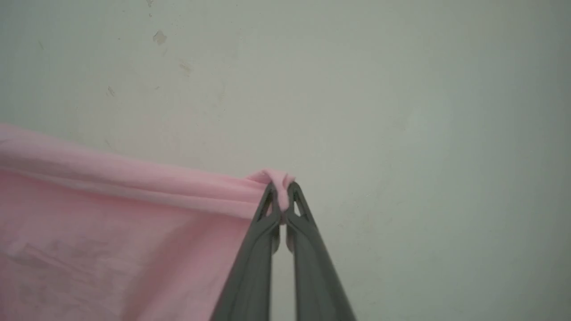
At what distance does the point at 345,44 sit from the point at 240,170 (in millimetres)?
224

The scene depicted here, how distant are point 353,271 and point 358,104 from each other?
239 mm

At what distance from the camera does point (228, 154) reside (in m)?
0.305

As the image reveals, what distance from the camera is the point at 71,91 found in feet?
1.016

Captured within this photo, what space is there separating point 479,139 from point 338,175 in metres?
0.195

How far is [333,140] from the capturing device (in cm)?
30.0

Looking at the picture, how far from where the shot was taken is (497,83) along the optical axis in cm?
28.9

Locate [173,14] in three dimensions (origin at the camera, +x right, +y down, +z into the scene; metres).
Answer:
(-0.153, -0.201, 0.300)

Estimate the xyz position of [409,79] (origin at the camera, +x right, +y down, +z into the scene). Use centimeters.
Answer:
(17.0, -10.9, 29.5)

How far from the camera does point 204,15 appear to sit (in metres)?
0.299

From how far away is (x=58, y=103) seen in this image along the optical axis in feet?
1.020

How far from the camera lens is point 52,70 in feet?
1.011

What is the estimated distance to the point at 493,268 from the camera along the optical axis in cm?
30.4

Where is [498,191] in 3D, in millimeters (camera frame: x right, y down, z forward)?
(296, 44, 293)

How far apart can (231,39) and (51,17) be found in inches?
10.89

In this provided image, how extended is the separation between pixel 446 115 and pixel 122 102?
449 mm

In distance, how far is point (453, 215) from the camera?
298mm

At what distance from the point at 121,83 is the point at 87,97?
56 millimetres
